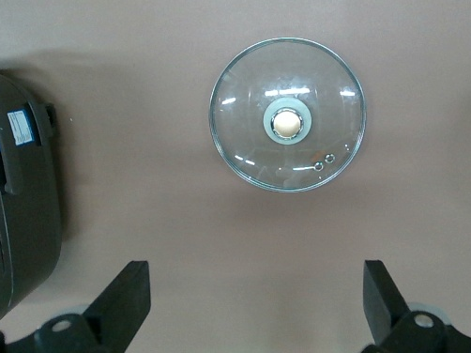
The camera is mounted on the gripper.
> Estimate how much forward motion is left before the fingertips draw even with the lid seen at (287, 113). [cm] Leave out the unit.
35.5
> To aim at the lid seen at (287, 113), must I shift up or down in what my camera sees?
up
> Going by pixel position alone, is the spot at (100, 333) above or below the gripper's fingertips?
below
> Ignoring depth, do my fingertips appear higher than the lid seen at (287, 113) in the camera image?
no
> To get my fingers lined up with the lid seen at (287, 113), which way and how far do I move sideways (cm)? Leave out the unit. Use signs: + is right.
+1.9
